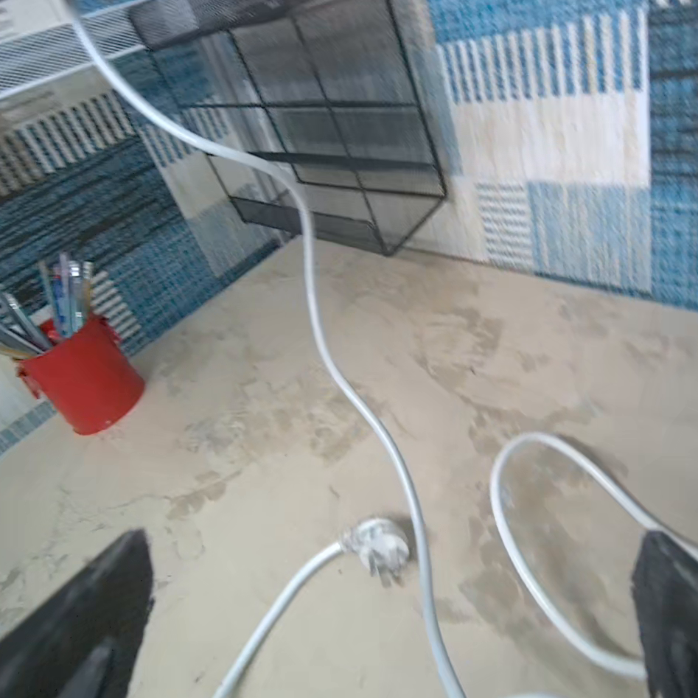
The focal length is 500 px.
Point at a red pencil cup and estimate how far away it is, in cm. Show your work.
Position in the image: (85, 376)
Edge pixels: (59, 342), (111, 424)
Size in pixels = √((111 − 59)² + (424 − 342)²) = 97 px
True size ≈ 11.2 cm
Depth = focal length × true size ÷ size in pixels = 500 × 11.2 ÷ 97 = 57.7 cm
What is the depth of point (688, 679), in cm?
8.2
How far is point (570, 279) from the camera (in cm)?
57.8
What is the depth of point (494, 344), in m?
0.51
